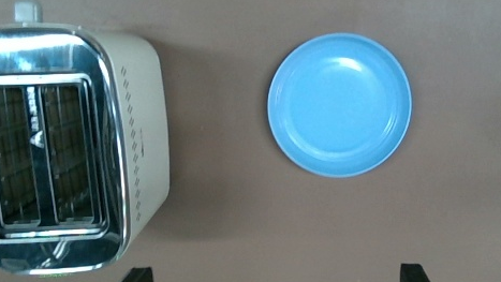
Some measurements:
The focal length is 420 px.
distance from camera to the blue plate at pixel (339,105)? 58.8 cm
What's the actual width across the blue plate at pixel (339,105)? 19.8 cm
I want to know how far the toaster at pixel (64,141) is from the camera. 42.5 cm
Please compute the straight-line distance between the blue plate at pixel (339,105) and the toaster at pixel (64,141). 34.0 cm
